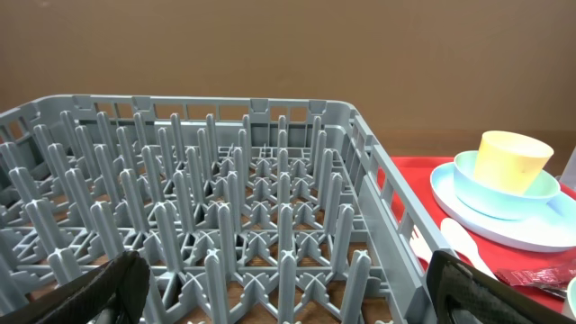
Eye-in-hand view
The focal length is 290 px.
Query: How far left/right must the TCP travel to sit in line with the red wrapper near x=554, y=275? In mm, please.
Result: 279 millimeters right
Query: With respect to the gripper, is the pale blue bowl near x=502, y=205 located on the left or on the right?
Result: Right
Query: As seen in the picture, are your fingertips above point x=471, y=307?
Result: Yes
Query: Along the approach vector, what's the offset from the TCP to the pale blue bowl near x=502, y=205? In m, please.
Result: 0.231 meters
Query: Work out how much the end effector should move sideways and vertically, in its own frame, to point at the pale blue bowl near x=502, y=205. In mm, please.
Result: 268 millimeters right, 134 millimeters down
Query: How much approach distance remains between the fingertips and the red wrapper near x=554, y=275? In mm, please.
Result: 150 millimeters
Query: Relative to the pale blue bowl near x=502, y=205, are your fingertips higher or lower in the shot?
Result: Lower
